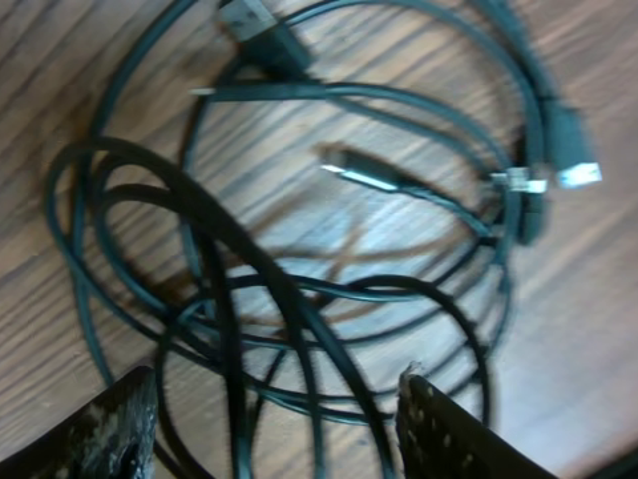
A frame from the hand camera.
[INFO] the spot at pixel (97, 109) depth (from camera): 129 millimeters.
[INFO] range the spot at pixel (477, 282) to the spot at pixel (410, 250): 43 millimeters.
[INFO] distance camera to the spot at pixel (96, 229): 144 millimeters.
